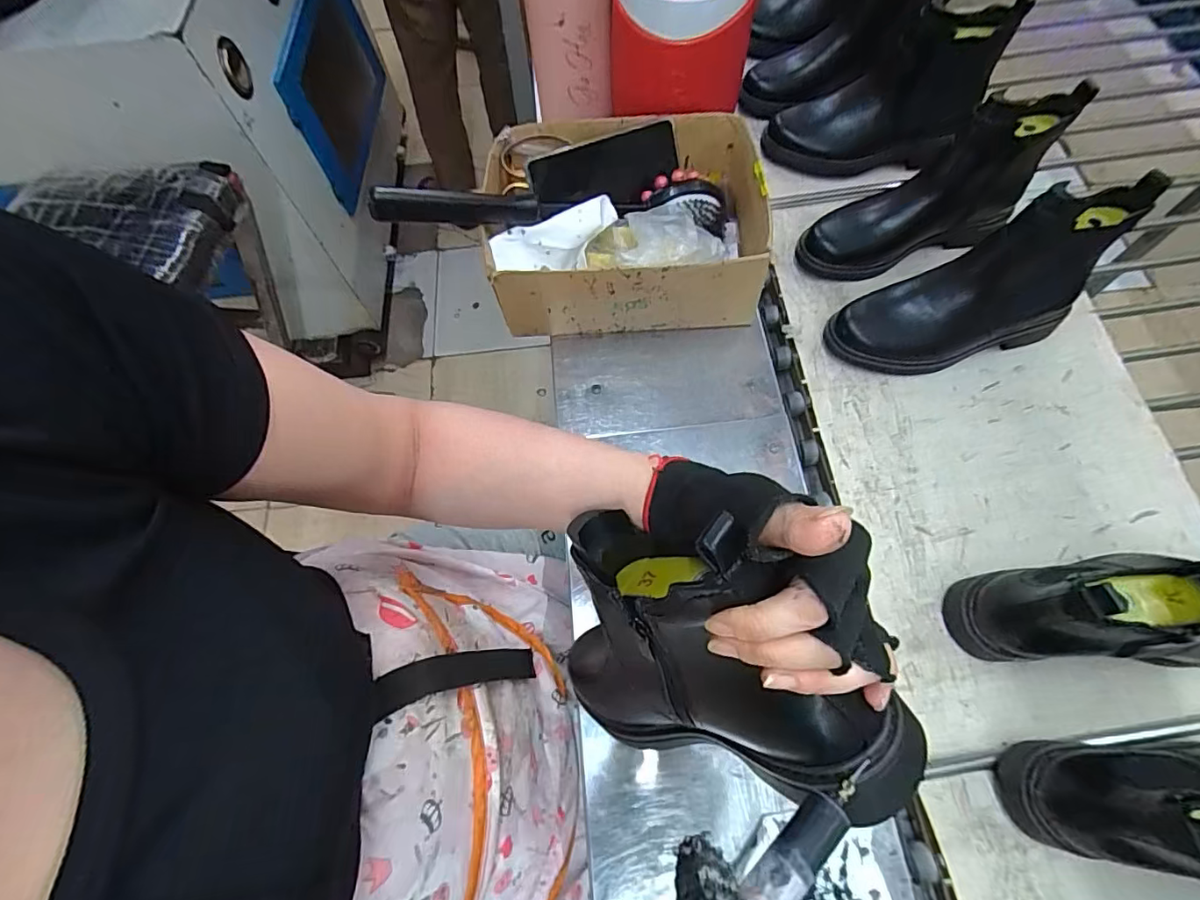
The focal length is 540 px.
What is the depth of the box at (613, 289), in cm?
57.6
